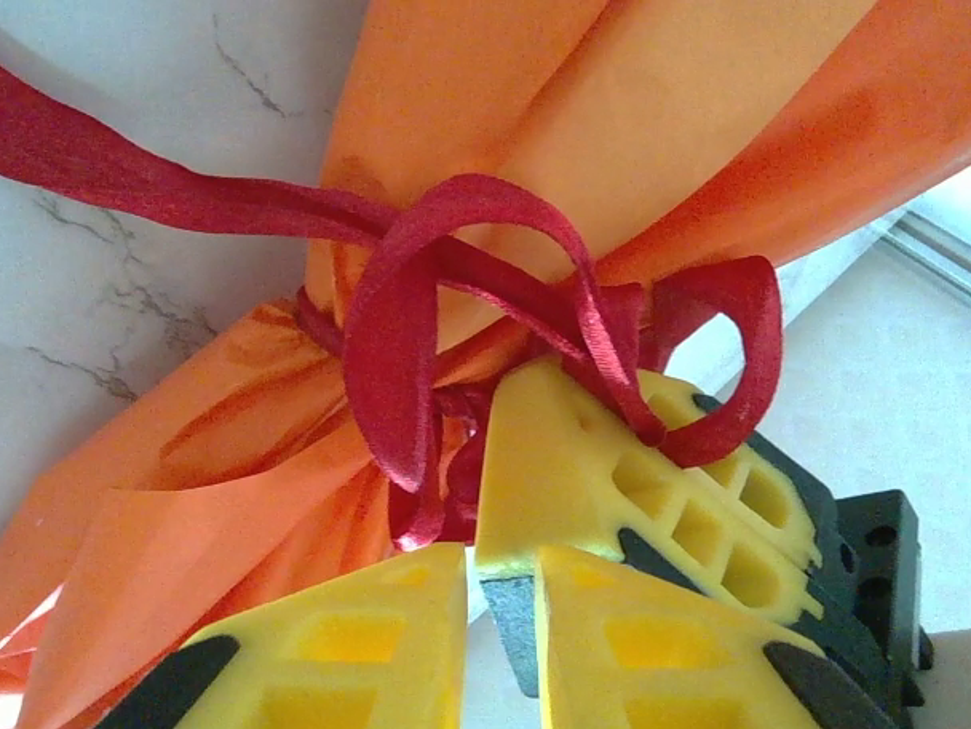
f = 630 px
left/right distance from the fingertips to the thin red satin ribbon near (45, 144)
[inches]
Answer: left 2.8
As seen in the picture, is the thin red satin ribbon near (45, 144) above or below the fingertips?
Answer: above
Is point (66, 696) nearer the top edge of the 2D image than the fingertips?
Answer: no
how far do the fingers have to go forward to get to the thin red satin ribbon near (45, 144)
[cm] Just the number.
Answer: 3.2
